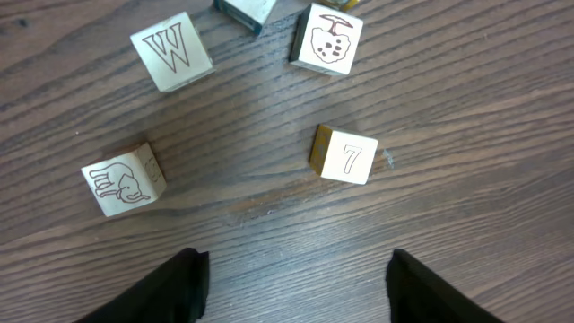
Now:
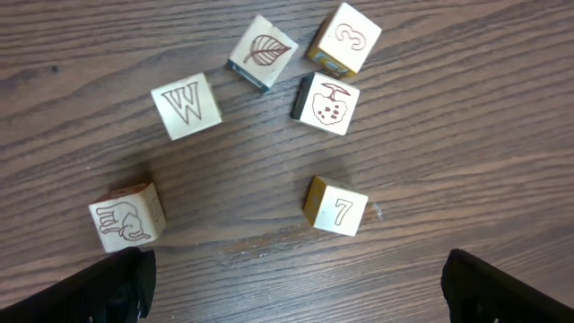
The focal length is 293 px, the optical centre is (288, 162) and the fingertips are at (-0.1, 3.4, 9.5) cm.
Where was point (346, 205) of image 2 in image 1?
[355, 151]
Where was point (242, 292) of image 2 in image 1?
[252, 250]
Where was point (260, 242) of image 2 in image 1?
[267, 199]
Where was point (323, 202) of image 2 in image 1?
[330, 149]
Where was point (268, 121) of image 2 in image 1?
[264, 68]
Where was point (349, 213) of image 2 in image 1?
[358, 160]
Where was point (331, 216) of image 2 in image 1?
[339, 164]
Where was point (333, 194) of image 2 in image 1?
[340, 139]
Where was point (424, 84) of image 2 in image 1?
[435, 14]
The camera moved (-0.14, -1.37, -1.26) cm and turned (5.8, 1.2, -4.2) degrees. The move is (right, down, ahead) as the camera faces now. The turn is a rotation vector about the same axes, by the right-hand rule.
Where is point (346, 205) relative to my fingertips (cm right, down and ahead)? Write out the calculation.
In image 1: (355, 151)
Lens distortion: small
Without the rotation = (355, 151) rotated by (-5.8, -1.2, 4.2) degrees = (348, 185)
Disparity in y = 185 - 205 = -20 px
Pixels from centre = 185 - 162 = 23 px
Depth = (focal length · move down - pixels from centre · move ahead) / disparity = (293 · (-1.37) - 23 · (-1.26)) / (-20) = (-401.41 - (-28.98)) / (-20) = -372.43 / (-20) = 18.6 cm
Right of the camera = (x - centre x) · depth / focal length = (346 - 288) · 18.6 / 293 = 3.7 cm
Down from the camera = (y - centre y) · depth / focal length = (205 - 162) · 18.6 / 293 = 2.7 cm
From the fingertips = (right, down, depth) - fingertips = (3.7, 2.7, 18.6) - (-0.1, 3.4, 9.5) = (3.8, -0.7, 9.1) cm
Between the fingers? no
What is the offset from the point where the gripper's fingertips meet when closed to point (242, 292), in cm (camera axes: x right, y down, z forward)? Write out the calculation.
In image 1: (252, 250)
Lens distortion: small
Without the rotation = (252, 250) rotated by (-5.8, -1.2, 4.2) degrees = (237, 281)
Disparity in y = 281 - 292 = -11 px
Pixels from centre = 281 - 162 = 119 px
Depth = (focal length · move down - pixels from centre · move ahead) / disparity = (293 · (-1.37) - 119 · (-1.26)) / (-11) = (-401.41 - (-149.94)) / (-11) = -251.47 / (-11) = 22.9 cm
Right of the camera = (x - centre x) · depth / focal length = (242 - 288) · 22.9 / 293 = -3.6 cm
Down from the camera = (y - centre y) · depth / focal length = (292 - 162) · 22.9 / 293 = 10.2 cm
From the fingertips = (right, down, depth) - fingertips = (-3.6, 10.2, 22.9) - (-0.1, 3.4, 9.5) = (-3.5, 6.8, 13.4) cm
Between the fingers? no
